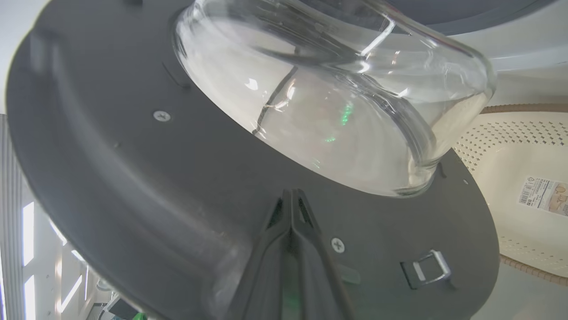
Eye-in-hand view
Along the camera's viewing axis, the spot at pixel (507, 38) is 0.255 m out.
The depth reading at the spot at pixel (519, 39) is 0.246 m.
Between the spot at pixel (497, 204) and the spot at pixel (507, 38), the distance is 0.315 m.
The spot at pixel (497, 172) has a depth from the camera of 0.393 m.
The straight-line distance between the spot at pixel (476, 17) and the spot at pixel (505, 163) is 0.283 m.
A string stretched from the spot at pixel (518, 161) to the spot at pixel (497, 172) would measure 0.044 m.
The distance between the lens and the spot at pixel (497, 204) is 0.405 m.
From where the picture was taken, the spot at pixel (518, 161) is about 0.386 m away.
